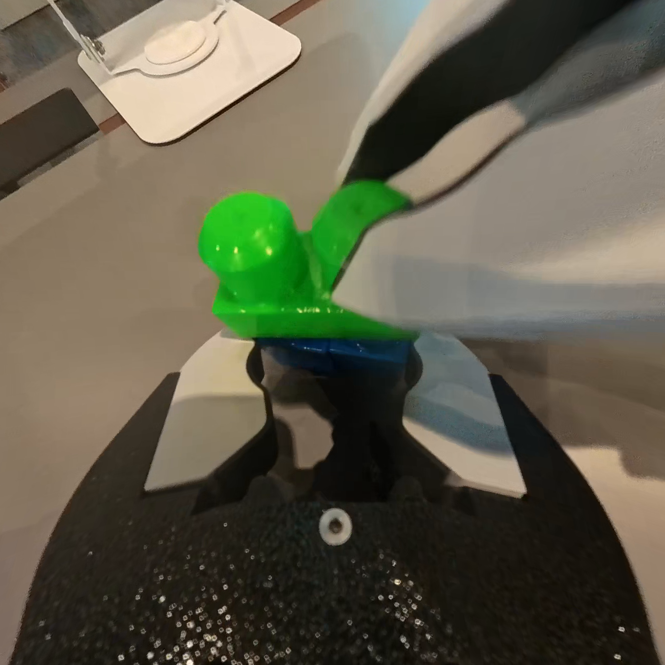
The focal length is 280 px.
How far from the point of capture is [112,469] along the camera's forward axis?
0.062 meters

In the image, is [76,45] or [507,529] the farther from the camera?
[76,45]

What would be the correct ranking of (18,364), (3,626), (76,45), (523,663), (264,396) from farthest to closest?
(76,45) → (18,364) → (3,626) → (264,396) → (523,663)

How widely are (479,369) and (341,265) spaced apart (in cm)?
6.1

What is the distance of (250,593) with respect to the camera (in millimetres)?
42

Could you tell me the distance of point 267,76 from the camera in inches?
9.54

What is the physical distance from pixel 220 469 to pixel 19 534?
0.172m

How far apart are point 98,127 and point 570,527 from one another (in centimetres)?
40.3

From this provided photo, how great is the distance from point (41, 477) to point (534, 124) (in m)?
0.240

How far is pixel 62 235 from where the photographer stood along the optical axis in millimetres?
215

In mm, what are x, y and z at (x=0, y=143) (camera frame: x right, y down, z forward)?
(-322, -183, 271)

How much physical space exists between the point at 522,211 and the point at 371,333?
0.065 meters

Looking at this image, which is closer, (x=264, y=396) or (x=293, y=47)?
(x=264, y=396)

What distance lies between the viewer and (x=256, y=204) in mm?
70

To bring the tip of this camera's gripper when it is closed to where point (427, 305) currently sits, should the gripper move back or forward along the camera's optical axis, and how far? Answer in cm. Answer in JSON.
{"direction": "back", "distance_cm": 9.9}

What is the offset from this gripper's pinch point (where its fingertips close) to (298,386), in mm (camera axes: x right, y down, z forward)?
(-19, 38, 5)

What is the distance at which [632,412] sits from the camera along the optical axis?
0.406 ft

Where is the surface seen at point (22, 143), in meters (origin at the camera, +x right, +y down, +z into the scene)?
(-0.295, -0.180, 0.266)

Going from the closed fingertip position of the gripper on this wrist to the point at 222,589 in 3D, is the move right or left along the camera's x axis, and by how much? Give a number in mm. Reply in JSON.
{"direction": "left", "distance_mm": 18}

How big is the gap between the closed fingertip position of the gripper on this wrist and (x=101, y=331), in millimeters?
153

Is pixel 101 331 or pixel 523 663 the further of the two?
pixel 101 331

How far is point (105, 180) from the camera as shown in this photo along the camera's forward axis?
0.230 m

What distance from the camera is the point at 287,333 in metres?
0.095

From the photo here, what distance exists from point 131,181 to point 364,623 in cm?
29.9

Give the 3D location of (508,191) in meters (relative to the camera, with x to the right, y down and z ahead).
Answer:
(0.022, -0.017, 0.034)

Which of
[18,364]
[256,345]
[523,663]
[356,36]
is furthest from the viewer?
[356,36]

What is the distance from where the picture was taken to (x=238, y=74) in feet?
0.817
